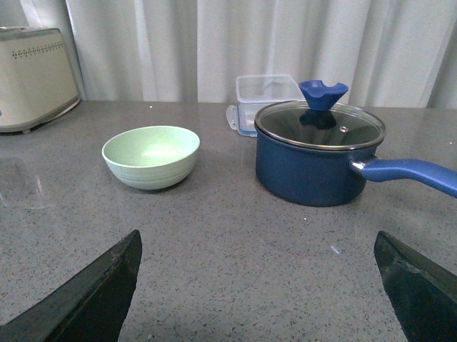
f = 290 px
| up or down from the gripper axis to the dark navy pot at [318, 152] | down |
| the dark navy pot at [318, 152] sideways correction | 9.2 centimetres to the right |
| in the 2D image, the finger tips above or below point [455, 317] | above |
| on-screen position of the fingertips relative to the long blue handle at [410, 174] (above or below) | below |
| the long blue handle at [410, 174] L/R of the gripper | right |
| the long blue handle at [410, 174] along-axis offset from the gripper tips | 16.2 centimetres |
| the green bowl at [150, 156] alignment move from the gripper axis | 13.5 centimetres to the left; 13.4 centimetres down |
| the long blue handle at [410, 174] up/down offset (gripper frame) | 6.7 centimetres down |
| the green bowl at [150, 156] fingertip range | 38.5 centimetres |
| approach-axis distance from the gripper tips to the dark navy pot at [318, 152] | 21.5 centimetres |
